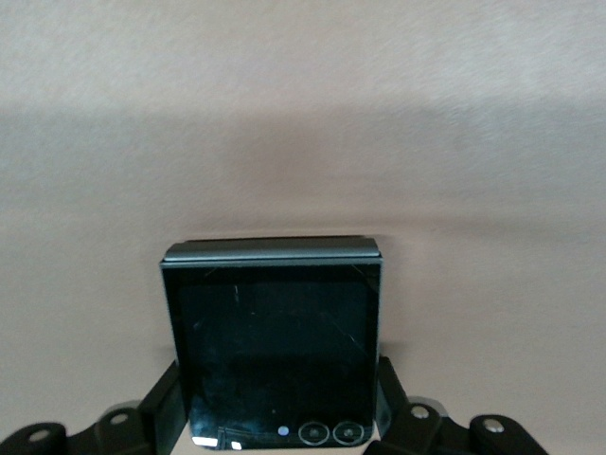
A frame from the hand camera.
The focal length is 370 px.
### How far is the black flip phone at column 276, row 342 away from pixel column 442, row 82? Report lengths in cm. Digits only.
10.0

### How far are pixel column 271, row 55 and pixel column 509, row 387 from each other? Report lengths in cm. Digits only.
15.8

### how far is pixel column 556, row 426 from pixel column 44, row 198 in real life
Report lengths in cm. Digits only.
22.3

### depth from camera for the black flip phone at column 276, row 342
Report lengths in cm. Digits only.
12.4

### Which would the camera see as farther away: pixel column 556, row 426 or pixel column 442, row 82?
pixel column 556, row 426

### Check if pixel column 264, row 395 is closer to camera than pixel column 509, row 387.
Yes.

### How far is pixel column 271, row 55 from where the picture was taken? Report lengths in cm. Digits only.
11.2

